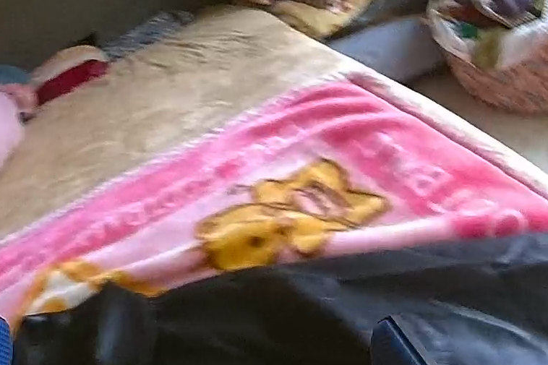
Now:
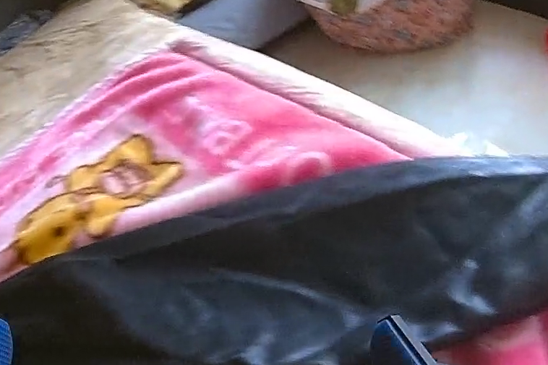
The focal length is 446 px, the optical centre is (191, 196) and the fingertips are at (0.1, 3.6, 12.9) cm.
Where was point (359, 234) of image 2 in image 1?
out of view
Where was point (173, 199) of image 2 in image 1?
[382, 231]
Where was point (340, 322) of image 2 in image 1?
[545, 359]
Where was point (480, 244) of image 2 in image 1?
out of view
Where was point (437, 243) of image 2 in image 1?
out of view
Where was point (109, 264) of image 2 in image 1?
[332, 284]
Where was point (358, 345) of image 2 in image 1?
out of view
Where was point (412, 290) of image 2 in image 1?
out of view
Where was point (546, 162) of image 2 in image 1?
out of view
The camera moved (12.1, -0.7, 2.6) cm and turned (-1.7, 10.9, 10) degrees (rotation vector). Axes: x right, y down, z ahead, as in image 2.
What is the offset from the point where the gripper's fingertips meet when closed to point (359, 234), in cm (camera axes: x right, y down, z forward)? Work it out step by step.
In image 1: out of view, so can't triangulate
Depth ~ 25.2 cm
Right of the camera ~ 10.1 cm
Down from the camera ~ 2.3 cm
Offset = (right, down, depth) - fingertips = (10.1, 2.3, 25.2) - (0.1, 3.6, 12.9) = (10.0, -1.3, 12.3) cm
Would closing now pinch that exact spot? no
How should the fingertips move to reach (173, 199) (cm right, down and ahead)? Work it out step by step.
In image 1: (382, 231)
Lens distortion: too large to triangulate
Depth ~ 38.6 cm
Right of the camera = (x - centre x) * depth / focal length = (173 - 191) * 38.6 / 446 = -1.6 cm
Down from the camera = (y - centre y) * depth / focal length = (199 - 196) * 38.6 / 446 = 0.3 cm
Offset = (right, down, depth) - fingertips = (-1.6, 0.3, 38.6) - (0.1, 3.6, 12.9) = (-1.7, -3.3, 25.7) cm
Would closing now pinch that exact spot? no
